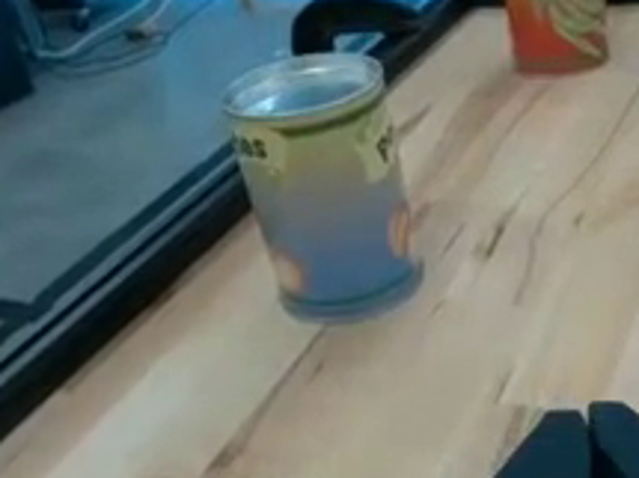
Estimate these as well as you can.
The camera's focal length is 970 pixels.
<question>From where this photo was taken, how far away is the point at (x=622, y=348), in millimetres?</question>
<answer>~361 mm.</answer>
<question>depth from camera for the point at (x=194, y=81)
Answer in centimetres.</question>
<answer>~331.3 cm.</answer>
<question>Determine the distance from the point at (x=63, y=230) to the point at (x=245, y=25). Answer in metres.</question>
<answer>~1.502 m.</answer>
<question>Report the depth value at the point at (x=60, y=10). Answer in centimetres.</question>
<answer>~405.7 cm.</answer>
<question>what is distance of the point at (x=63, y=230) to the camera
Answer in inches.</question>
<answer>~99.3 in.</answer>
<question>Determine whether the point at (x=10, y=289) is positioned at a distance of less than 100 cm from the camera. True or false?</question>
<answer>False.</answer>
